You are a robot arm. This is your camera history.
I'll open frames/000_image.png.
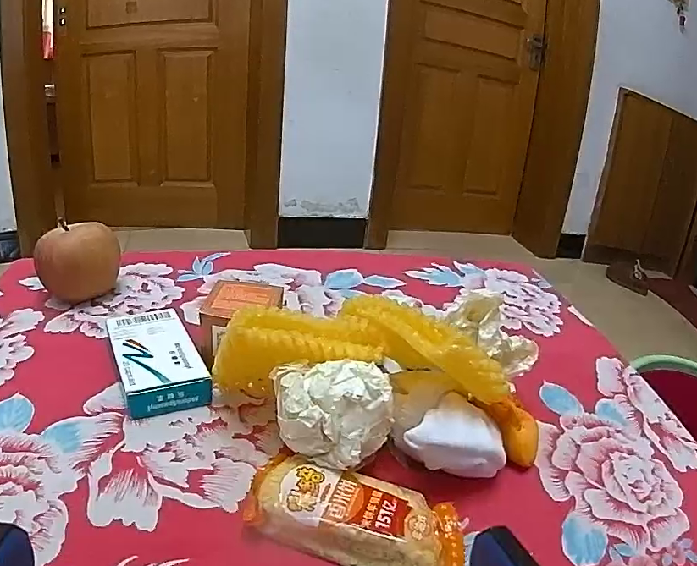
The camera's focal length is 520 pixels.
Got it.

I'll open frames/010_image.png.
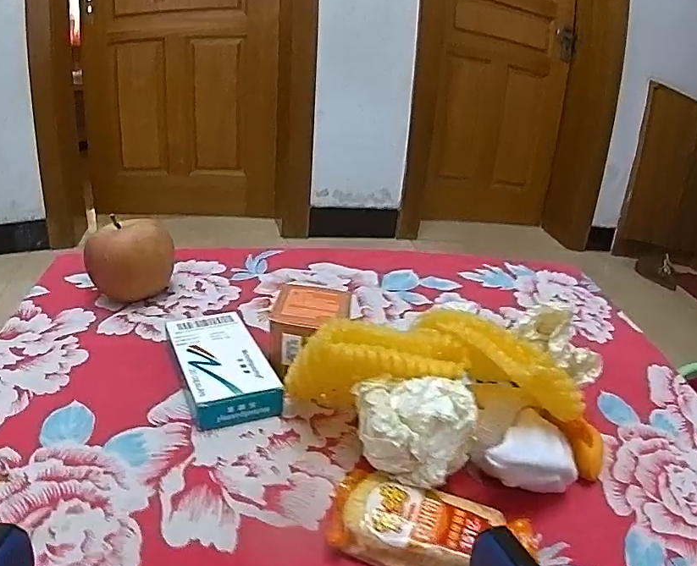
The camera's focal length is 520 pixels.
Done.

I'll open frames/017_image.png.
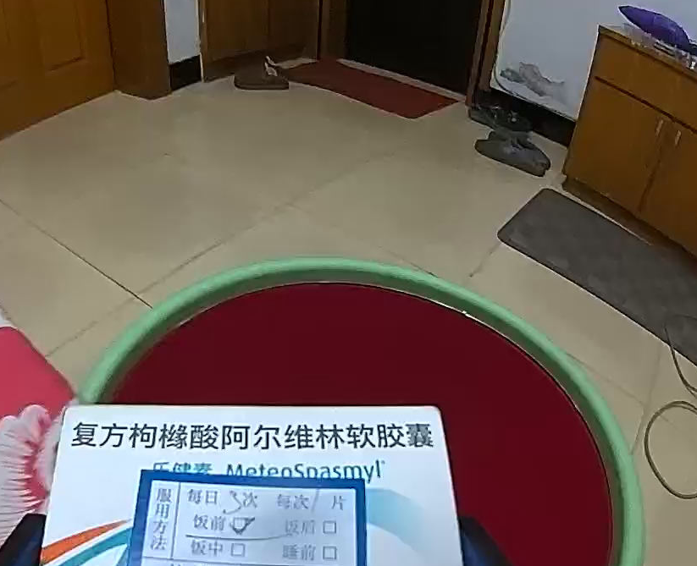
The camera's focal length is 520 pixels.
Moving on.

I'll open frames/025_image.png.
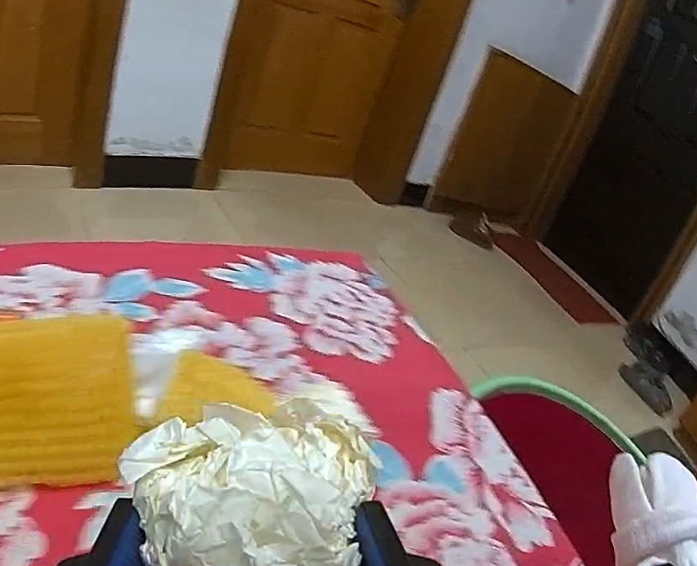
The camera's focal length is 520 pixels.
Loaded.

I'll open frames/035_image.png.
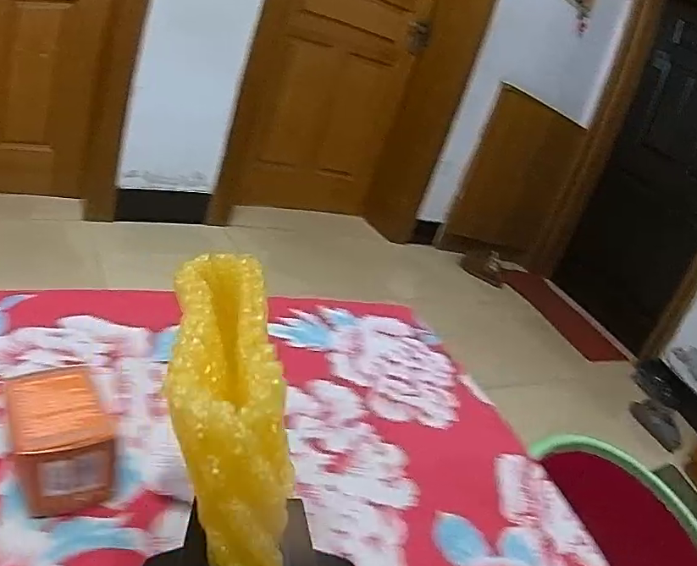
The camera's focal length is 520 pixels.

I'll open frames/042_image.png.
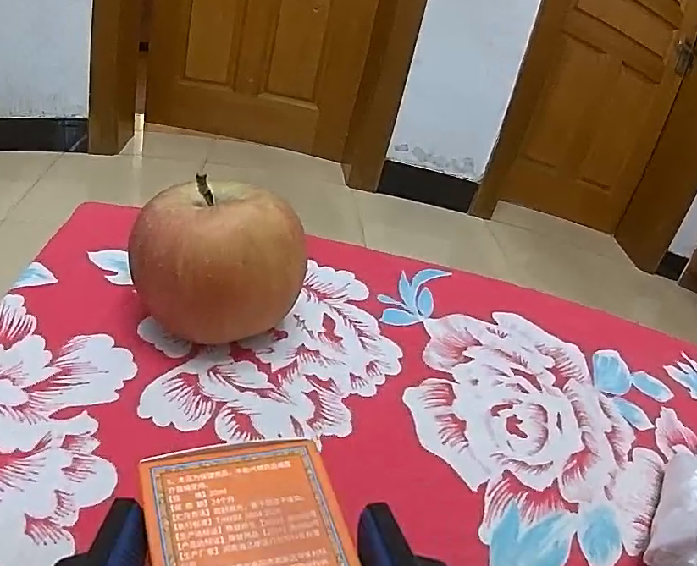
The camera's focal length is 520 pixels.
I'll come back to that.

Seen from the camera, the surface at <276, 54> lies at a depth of 68 in.
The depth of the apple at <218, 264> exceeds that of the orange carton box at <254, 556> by 3 in.
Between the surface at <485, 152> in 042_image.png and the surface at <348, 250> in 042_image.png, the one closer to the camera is the surface at <348, 250> in 042_image.png.
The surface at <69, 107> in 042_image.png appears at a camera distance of 59 in.
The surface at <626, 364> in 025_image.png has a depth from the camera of 79 in.
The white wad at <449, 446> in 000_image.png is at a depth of 9 in.
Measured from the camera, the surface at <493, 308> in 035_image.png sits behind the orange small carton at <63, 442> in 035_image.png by 78 in.
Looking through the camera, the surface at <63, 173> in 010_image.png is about 65 in away.
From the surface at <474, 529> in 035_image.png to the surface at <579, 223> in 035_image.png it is 114 in.
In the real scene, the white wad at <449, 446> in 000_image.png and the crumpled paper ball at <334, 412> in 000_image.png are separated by 2 in, point to point.
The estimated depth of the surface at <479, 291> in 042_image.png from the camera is 12 in.
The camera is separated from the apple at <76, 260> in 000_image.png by 14 in.
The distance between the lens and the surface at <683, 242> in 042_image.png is 79 in.
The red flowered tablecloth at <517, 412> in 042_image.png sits 9 in from the camera.
